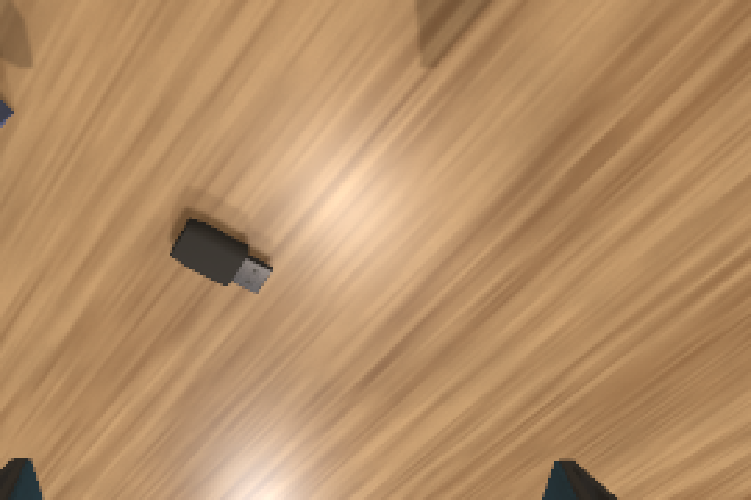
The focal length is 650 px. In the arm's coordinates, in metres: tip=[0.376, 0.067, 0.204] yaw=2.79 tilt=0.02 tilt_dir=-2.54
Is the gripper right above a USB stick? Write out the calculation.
USB stick: at (218, 256)
Going straight down, the gripper lands at: (286, 223)
Offset right in the picture ≈ -0.025 m
Offset up in the picture ≈ -0.009 m
Picture right, in the arm's axes = (cos(yaw), sin(yaw)) = (cos(2.79), sin(2.79)) = (-0.939, 0.344)
Picture up, in the arm's axes = (-sin(yaw), cos(yaw)) = (-0.344, -0.939)
Move = offset right * picture right + offset up * picture up = -0.025 * (-0.939, 0.344) + (-0.009) * (-0.344, -0.939) = (0.027, 0.000) m
New position = tip + move = (0.376, 0.067) + (0.027, 0.000) = (0.403, 0.067) m
Distance to move = sqrt(0.027^2 + 0.000^2) = 0.027 m
Lined up (within 0.02 m)? 0.027 >= 0.02, so no
